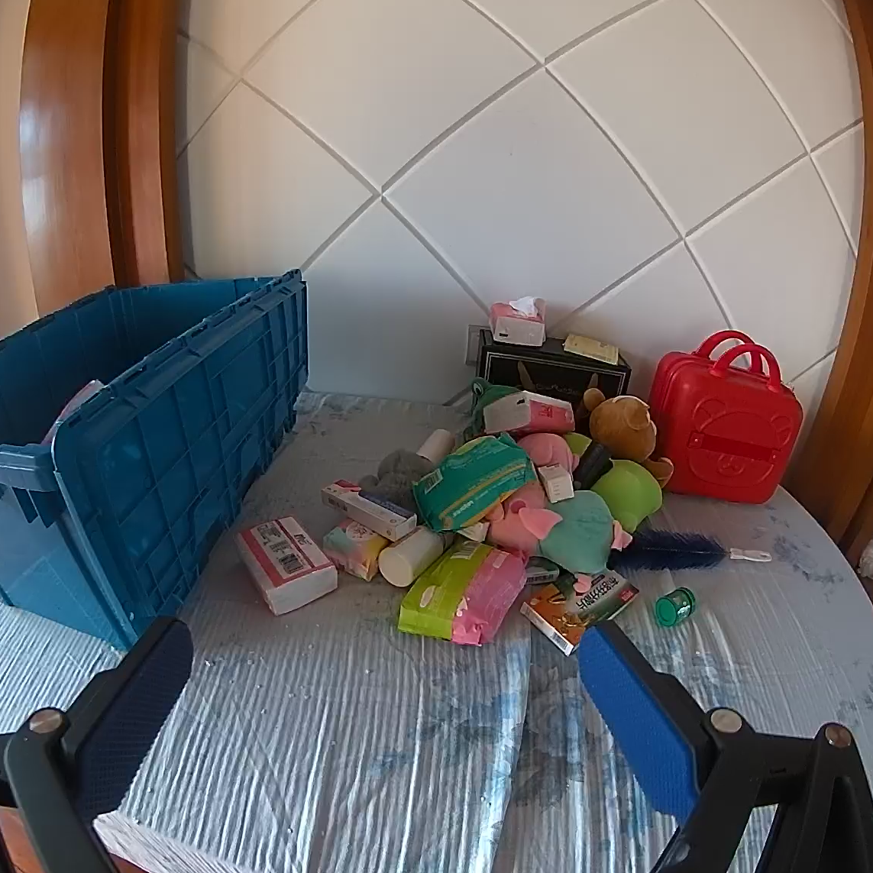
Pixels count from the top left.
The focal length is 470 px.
**Given the pink tissue pack and the tissue box at [517, 323], return the one closer to the camera.**
the pink tissue pack

**For the blue plastic crate and the blue brush, whose distance to the camera is larger?**
the blue brush

**Any idea how wide the pink tissue pack is? I need it in inches.**
3.4 inches

**Which one is more in the foreground, the black box at [551, 367] or the red toy suitcase?**
the red toy suitcase

**Taking depth into account, what's the distance between the pink tissue pack at [286, 566] and the blue brush at [681, 551]? I need it in inches.**
21.3 inches

